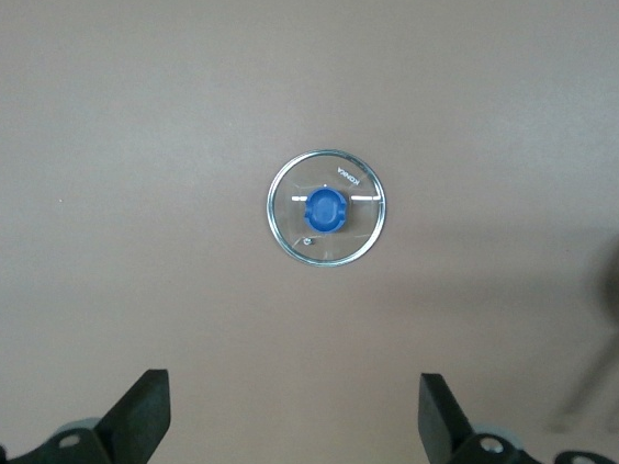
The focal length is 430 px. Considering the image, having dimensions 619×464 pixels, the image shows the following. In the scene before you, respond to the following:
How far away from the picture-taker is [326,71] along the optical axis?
60.8 cm

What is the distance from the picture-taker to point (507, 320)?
62.8 cm

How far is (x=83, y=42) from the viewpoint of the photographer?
627 millimetres

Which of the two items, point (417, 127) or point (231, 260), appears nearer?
point (417, 127)

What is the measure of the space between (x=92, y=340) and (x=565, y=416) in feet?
2.458

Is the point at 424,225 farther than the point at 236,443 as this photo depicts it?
No

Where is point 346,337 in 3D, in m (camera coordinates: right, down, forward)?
(0.056, 0.161, 0.648)

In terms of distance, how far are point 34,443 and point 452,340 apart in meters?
0.700

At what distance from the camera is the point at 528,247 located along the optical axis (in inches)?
24.17

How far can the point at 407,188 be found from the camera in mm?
618

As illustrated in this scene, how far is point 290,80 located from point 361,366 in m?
0.441

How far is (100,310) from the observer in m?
0.672

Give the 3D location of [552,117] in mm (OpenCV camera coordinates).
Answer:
(345, -162, 592)

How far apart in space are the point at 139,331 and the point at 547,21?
752mm

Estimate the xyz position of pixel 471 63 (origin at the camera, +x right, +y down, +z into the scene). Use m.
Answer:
(0.228, -0.238, 0.592)

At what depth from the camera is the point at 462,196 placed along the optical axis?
2.012ft

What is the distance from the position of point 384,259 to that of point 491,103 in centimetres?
26.9

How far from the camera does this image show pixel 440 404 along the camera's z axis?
125 mm

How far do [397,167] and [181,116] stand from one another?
0.325 metres

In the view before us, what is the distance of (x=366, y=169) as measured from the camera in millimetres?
618

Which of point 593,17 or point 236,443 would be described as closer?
point 593,17
